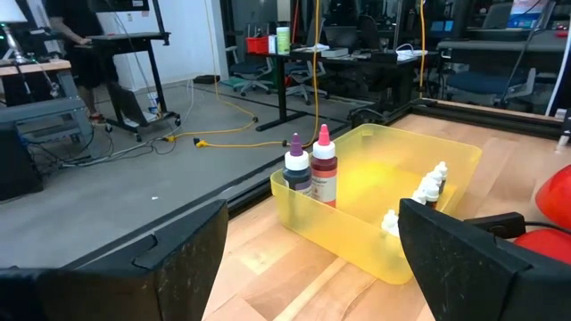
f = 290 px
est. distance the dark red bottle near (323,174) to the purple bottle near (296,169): 4.3 cm.
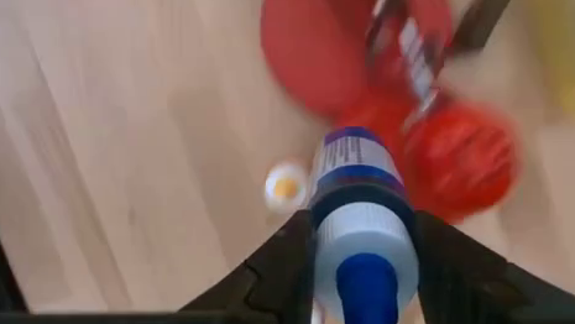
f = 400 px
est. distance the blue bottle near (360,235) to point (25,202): 36.7 cm.
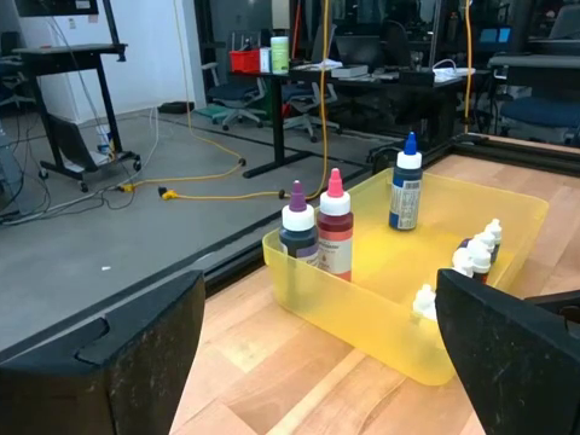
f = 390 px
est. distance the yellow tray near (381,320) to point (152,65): 473.6 cm.
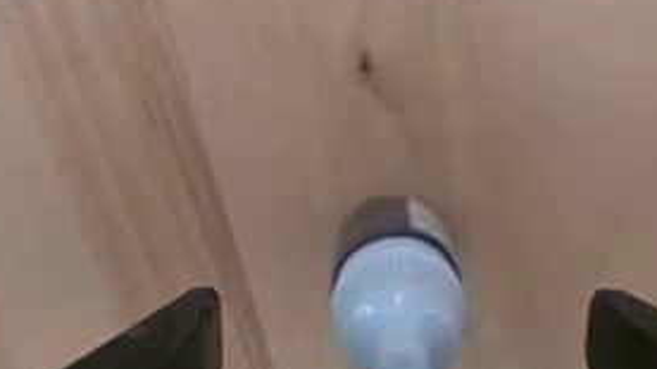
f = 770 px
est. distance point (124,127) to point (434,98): 5.1 cm.
